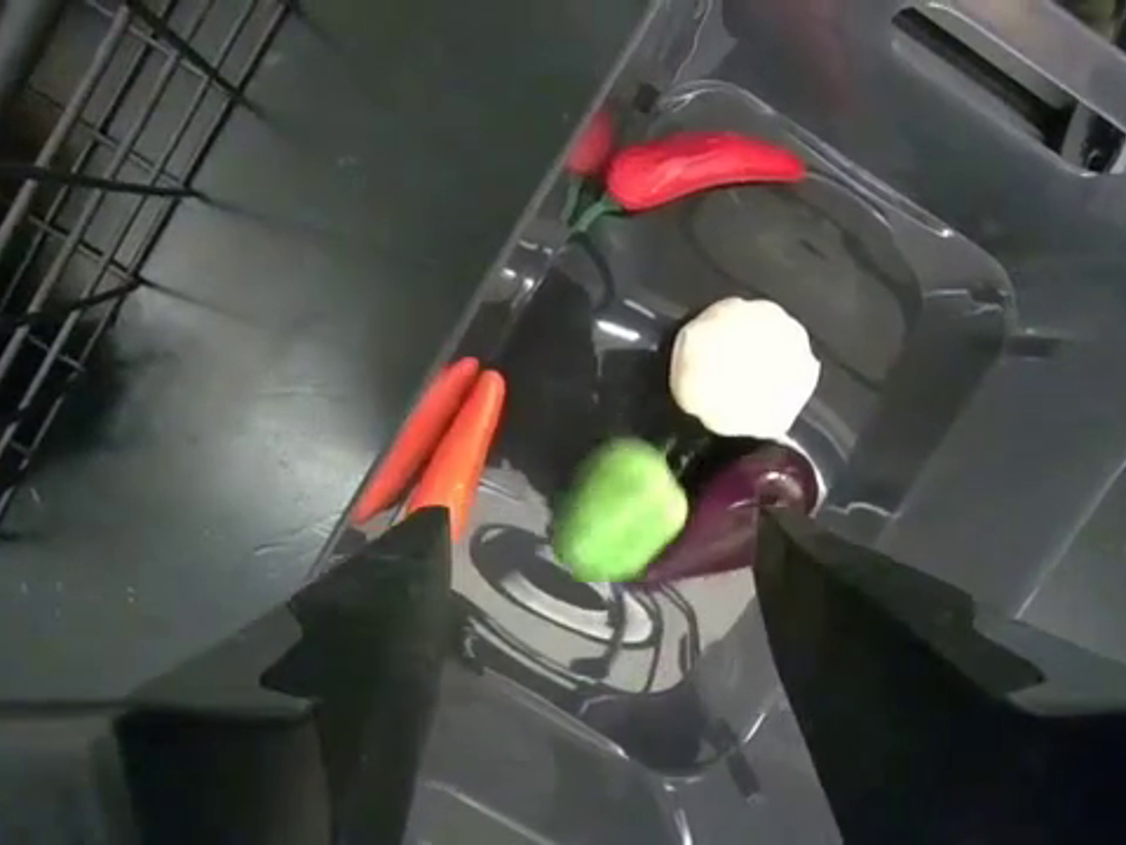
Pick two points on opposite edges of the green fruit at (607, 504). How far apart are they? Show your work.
Real span ≈ 2.9 cm
Edges: (576, 477), (659, 550)
Span in the image = sqrt((659 - 576)^2 + (550 - 477)^2) = 111 px
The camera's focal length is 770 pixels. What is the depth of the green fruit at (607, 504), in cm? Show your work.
Distance from the camera = focal length * real span / span in the image = 770 * 2.9 / 111 = 20.1 cm
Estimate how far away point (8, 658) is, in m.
0.226
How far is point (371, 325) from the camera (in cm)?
21.9
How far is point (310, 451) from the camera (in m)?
0.222
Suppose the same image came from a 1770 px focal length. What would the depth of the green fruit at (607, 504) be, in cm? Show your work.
Distance from the camera = focal length * real span / span in the image = 1770 * 2.9 / 111 = 46.2 cm
